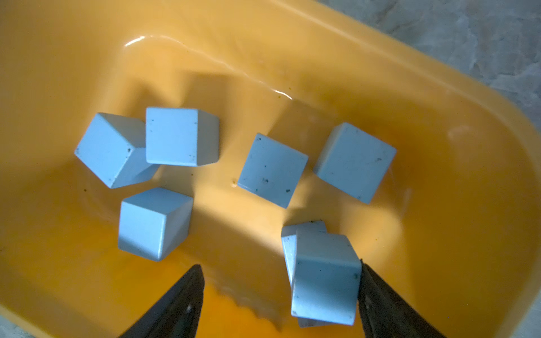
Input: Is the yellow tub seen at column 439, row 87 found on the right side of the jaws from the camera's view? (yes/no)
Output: yes
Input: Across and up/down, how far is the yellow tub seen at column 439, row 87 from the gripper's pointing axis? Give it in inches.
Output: 2.2 to the right; 3.2 up
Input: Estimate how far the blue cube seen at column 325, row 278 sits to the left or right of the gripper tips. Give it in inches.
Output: 0.8 to the right
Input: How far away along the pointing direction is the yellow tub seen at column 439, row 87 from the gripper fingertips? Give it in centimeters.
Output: 0.9
